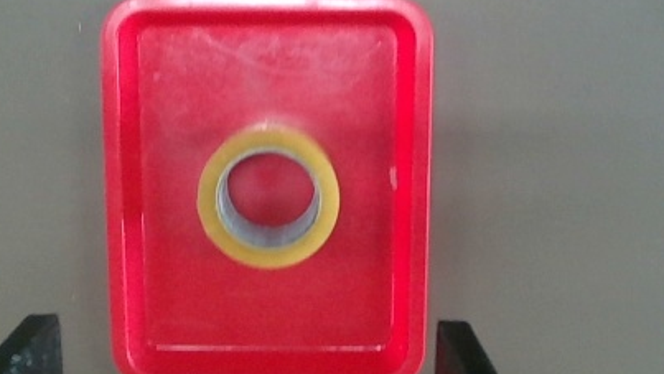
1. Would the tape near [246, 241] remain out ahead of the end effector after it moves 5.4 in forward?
Yes.
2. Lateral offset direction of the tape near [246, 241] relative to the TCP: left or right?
Left, that's it.
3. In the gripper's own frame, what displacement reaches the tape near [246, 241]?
Go 1.0 in to the left, 3.6 in down and 13.4 in forward.
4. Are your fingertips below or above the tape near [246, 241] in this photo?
In the photo, the fingertips are below the tape near [246, 241].
